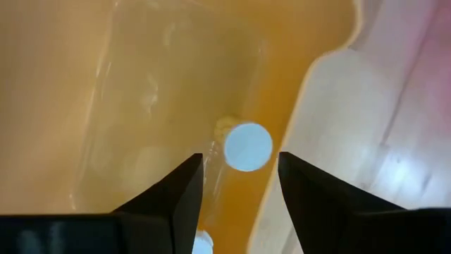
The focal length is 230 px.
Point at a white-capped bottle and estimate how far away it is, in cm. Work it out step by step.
Position in the image: (247, 147)
Opposite edges: (237, 169), (247, 121)
Span in the image = sqrt((247 - 237)**2 + (169 - 121)**2) = 49 px
Actual span ~ 2.6 cm
Distance from the camera = focal length * actual span / span in the image = 230 * 2.6 / 49 = 12.2 cm
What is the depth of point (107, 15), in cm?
14.4
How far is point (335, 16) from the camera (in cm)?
11.0
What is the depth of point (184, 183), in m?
0.08
